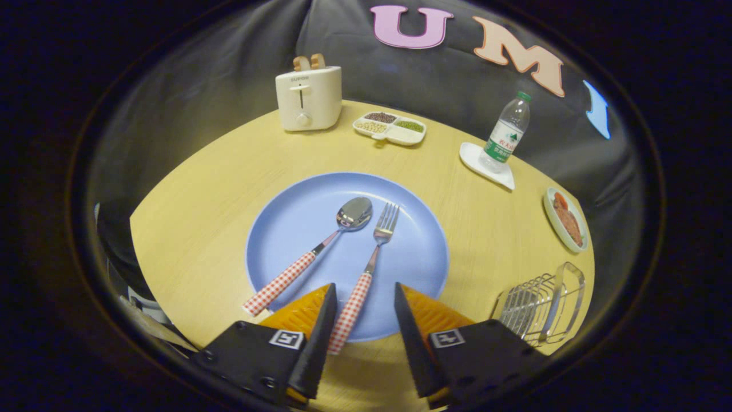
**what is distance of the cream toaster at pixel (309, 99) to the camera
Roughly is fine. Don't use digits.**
Twenty-nine centimetres

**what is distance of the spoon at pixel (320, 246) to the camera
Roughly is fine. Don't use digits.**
Eighteen centimetres

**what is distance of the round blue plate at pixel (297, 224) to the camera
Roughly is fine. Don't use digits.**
Twenty-one centimetres

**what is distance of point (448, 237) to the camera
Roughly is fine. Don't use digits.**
Twenty-three centimetres

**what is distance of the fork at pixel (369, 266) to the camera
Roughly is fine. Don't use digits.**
Seventeen centimetres

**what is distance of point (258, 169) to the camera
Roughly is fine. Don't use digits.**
Twenty-eight centimetres

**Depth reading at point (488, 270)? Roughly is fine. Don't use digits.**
Twenty centimetres

